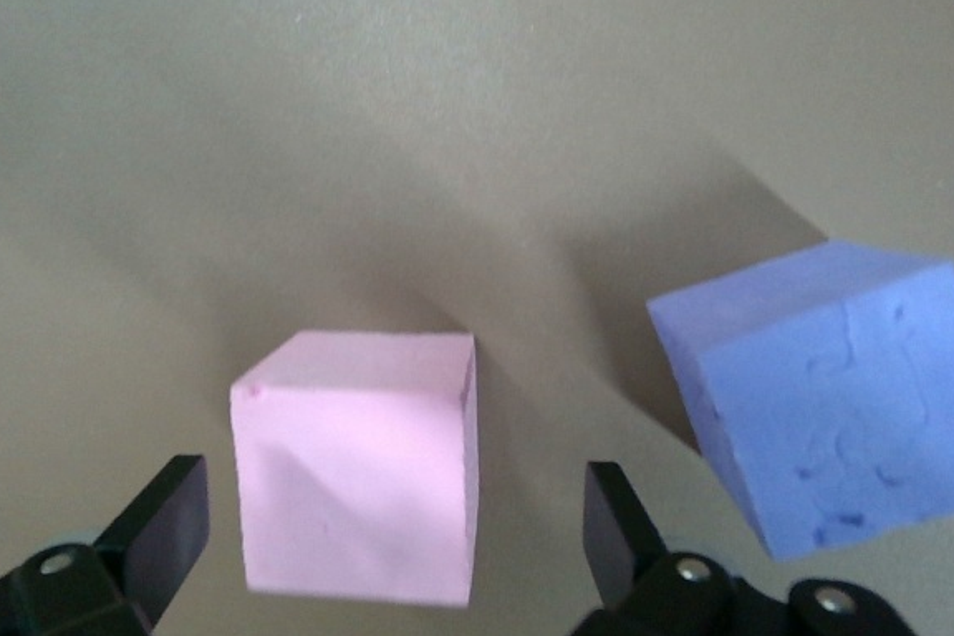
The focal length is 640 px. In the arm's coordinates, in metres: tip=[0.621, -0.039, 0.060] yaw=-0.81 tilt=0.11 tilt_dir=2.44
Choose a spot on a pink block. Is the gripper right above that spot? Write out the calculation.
Pink block: at (353, 423)
Spot straight below the gripper: (401, 484)
Gap right in the picture ≈ -0.012 m
Gap up in the picture ≈ 0.017 m
Picture right, in the arm's axes = (cos(yaw), sin(yaw)) = (cos(-0.81), sin(-0.81)) = (0.689, -0.724)
Picture up, in the arm's axes = (-sin(yaw), cos(yaw)) = (0.724, 0.689)
Move = gap right × picture right + gap up × picture up = -0.012 × (0.689, -0.724) + 0.017 × (0.724, 0.689) = (0.004, 0.020) m
New position = tip + move = (0.621, -0.039) + (0.004, 0.020) = (0.625, -0.019) m
Length of the move = √(0.004² + 0.020²) = 0.02040 m
Lined up (within 0.02 m)? 0.02040 ≥ 0.02, so no
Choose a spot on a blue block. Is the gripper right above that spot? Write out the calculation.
Blue block: at (817, 356)
Spot straight below the gripper: (401, 484)
Gap right in the picture ≈ 0.102 m
Gap up in the picture ≈ 0.035 m
Picture right, in the arm's axes = (cos(yaw), sin(yaw)) = (cos(-0.81), sin(-0.81)) = (0.689, -0.724)
Picture up, in the arm's axes = (-sin(yaw), cos(yaw)) = (0.724, 0.689)
Move = gap right × picture right + gap up × picture up = 0.102 × (0.689, -0.724) + 0.035 × (0.724, 0.689) = (0.096, -0.050) m
New position = tip + move = (0.621, -0.039) + (0.096, -0.050) = (0.717, -0.089) m
Length of the move = √(0.096² + (-0.050)²) = 0.108 m
Lined up (within 0.02 m)? 0.108 ≥ 0.02, so no
